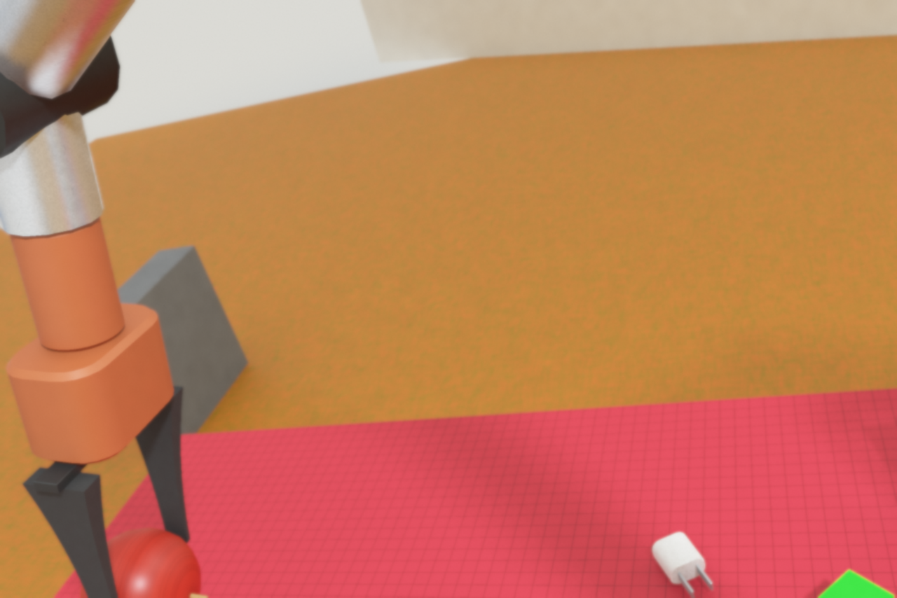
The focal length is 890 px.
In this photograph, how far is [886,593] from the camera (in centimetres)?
48.5

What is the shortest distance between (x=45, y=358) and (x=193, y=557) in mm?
168

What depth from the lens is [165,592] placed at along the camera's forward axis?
1.661 feet

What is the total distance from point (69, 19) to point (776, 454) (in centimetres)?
53.0

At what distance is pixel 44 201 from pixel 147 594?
0.763 feet

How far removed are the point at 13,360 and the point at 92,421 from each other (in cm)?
4.9

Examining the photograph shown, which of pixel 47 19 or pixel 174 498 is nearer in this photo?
pixel 47 19

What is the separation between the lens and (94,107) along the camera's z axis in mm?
418

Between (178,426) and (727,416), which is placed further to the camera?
(727,416)

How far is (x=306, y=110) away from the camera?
4975 mm

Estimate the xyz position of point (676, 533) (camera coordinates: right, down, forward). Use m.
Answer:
(0.147, 0.152, 0.578)

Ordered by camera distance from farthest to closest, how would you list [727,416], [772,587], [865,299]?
[865,299] > [727,416] > [772,587]

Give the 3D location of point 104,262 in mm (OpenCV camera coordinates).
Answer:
(-167, -18, 435)

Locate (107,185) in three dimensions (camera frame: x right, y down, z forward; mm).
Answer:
(-1818, -607, 4769)

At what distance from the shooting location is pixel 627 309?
2268 millimetres

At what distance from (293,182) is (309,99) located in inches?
55.57

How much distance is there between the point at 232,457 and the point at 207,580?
155 millimetres

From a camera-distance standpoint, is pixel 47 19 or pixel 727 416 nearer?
pixel 47 19

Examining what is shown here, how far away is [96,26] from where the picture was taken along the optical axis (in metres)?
0.331

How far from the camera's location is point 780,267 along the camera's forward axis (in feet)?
7.336

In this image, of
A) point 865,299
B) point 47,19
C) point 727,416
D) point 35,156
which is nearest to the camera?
point 47,19

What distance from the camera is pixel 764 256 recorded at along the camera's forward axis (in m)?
2.303

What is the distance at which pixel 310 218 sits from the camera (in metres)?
3.477
